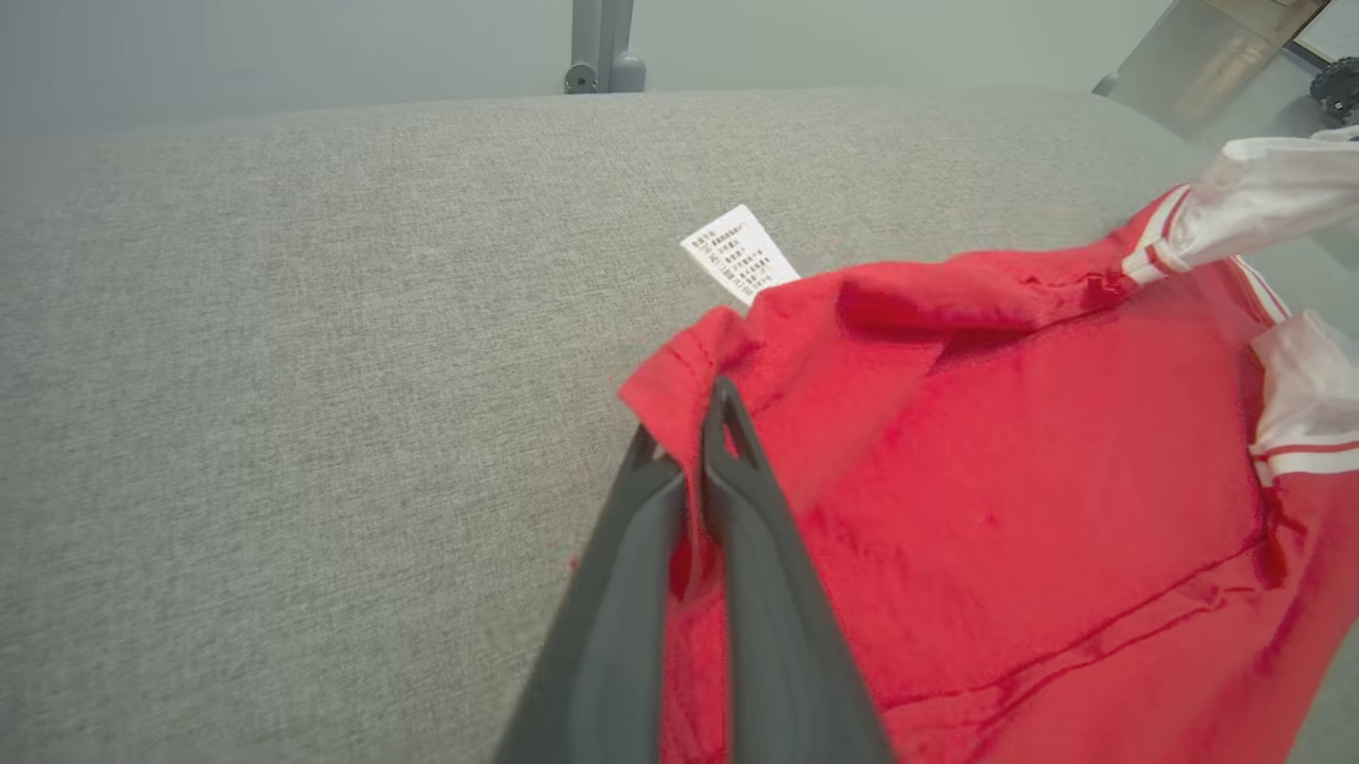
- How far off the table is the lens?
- 0.157 m
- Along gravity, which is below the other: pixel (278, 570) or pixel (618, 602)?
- Pixel (278, 570)
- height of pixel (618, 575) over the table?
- 0.089 m
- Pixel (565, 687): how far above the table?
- 0.093 m
